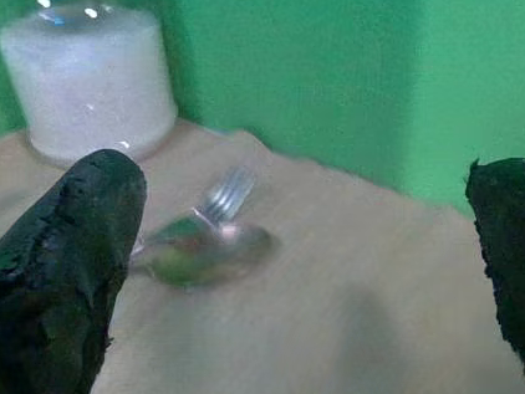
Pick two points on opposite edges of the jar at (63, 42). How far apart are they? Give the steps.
Actual size ≈ 10.8 cm
Edge pixels: (1, 54), (158, 26)
Apparent size = √((158 - 1)² + (54 - 26)²) = 159 px
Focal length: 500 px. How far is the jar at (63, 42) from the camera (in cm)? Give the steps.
Depth = focal length × actual size / apparent size = 500 × 10.8 / 159 = 34.0 cm
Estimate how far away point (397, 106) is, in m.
0.294
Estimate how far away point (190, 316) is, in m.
0.247
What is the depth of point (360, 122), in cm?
31.5
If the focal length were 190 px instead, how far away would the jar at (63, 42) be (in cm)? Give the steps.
Depth = focal length × actual size / apparent size = 190 × 10.8 / 159 = 12.9 cm
